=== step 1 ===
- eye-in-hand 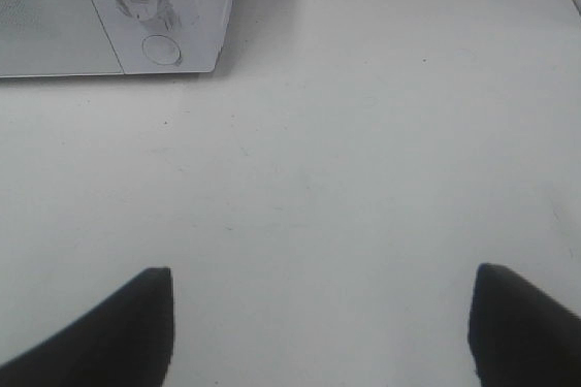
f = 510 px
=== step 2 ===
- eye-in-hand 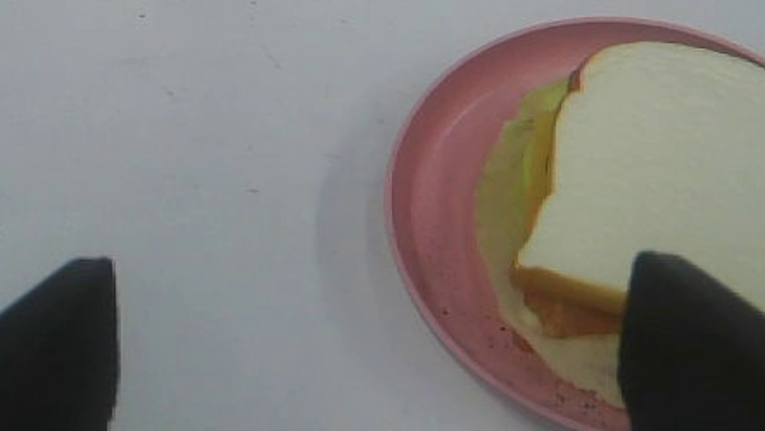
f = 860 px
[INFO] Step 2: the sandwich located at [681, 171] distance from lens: 13.8 inches
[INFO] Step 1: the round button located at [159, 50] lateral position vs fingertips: Left 5.9 inches
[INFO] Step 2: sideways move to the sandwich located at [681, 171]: Right 5.1 inches
